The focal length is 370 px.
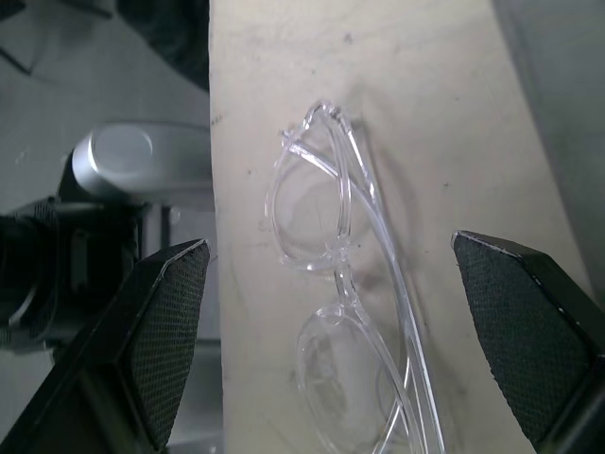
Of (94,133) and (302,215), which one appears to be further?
(94,133)

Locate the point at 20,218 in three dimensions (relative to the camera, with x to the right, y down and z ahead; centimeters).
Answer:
(-22.0, -0.8, 30.1)

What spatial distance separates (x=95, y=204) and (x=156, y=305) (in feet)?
1.127

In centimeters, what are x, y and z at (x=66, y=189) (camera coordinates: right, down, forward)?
(-22.1, -3.7, 36.3)

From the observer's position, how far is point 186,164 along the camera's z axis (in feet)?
1.366

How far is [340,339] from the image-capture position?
0.439 ft

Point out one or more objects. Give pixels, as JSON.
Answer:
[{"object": "glasses", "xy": [336, 313]}]

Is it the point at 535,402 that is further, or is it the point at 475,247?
the point at 475,247

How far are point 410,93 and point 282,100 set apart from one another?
0.056 meters

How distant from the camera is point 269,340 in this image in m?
0.146

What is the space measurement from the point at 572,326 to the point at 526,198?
0.213 feet

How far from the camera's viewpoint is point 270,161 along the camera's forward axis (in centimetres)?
16.3

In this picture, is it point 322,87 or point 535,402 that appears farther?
point 322,87

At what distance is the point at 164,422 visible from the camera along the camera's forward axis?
0.070m

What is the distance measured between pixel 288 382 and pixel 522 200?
0.329 feet

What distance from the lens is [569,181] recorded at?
0.361ft

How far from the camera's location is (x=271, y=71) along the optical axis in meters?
0.172

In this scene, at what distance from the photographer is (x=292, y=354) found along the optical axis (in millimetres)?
141
